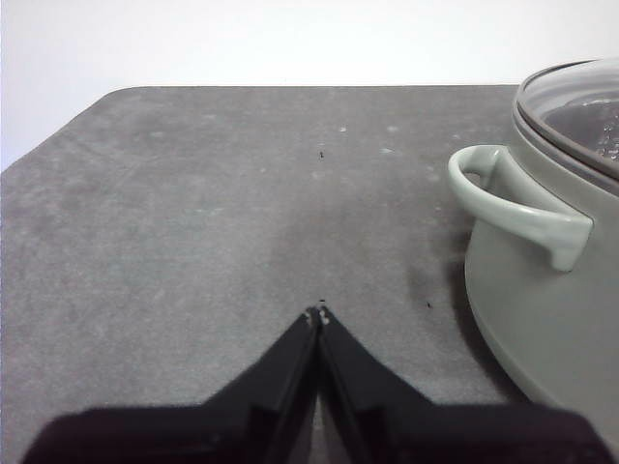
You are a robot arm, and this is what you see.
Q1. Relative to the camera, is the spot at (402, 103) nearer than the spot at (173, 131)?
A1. no

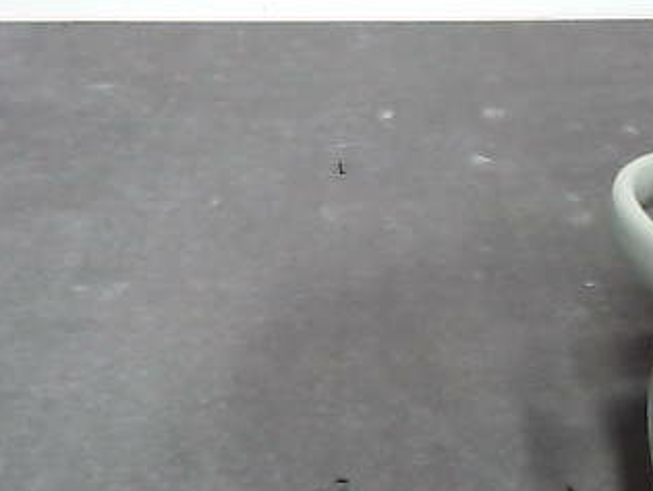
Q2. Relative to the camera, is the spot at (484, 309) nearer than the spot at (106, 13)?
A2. yes

